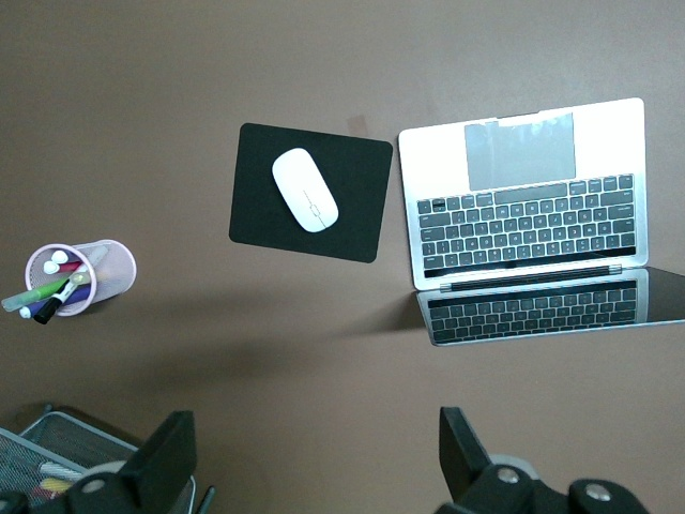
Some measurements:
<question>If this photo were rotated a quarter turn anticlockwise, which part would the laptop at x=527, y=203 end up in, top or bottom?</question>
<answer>top</answer>
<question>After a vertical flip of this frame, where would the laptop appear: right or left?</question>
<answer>right</answer>
